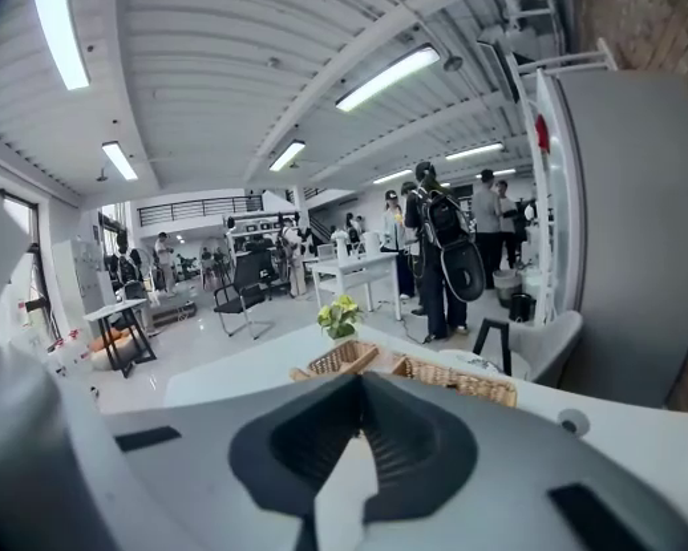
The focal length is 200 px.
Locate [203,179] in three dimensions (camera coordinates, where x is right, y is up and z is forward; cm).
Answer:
(-327.3, 217.3, 394.1)

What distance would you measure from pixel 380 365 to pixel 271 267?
14.063 ft

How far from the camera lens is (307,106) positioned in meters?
2.06

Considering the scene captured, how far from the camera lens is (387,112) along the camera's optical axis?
2.61 meters

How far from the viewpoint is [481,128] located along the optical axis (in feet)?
9.42

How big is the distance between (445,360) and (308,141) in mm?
4093

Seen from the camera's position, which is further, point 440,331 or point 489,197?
point 489,197

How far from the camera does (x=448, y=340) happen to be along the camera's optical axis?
1747mm

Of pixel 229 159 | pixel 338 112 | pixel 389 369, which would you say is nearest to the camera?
pixel 389 369

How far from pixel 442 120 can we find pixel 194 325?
543.4 cm

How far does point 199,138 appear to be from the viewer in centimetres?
243.7

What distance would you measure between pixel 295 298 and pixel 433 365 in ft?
12.20

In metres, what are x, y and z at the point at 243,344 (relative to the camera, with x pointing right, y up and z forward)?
(-1.218, -0.831, 2.267)

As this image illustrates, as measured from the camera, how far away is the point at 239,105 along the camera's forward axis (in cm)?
198.3

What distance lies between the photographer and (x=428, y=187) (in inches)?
56.66

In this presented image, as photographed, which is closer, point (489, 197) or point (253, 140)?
point (489, 197)

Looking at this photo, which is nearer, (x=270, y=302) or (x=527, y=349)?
(x=527, y=349)

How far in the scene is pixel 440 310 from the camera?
67.84 inches

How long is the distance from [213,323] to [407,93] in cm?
464.4

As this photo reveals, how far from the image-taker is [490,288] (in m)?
2.65

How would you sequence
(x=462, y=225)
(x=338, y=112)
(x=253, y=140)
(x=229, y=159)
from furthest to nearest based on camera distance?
1. (x=229, y=159)
2. (x=253, y=140)
3. (x=338, y=112)
4. (x=462, y=225)

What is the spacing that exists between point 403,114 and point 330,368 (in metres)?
3.78

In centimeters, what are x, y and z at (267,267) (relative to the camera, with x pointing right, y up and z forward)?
(-164.7, 16.7, 423.6)
